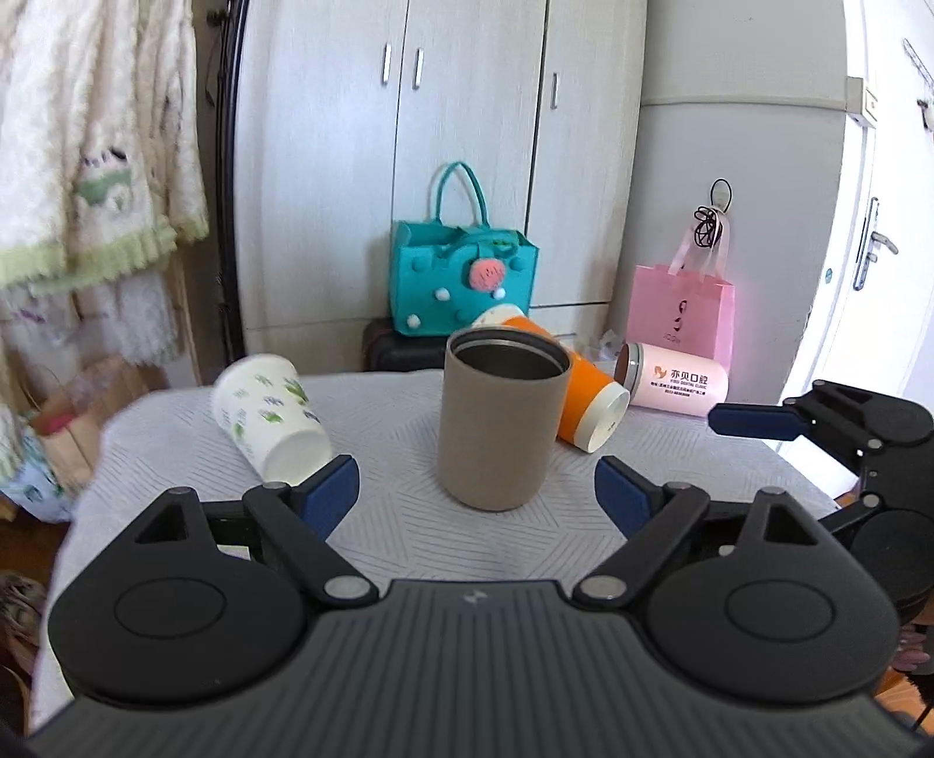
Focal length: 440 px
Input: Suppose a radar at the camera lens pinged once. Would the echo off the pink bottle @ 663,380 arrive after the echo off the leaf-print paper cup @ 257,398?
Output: Yes
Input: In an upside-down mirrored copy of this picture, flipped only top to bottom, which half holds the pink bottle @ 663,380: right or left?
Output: Right
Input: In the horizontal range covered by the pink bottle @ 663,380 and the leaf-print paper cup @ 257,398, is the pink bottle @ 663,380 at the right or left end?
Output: Right
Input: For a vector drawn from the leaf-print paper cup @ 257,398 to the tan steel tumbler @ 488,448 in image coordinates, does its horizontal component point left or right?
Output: Right
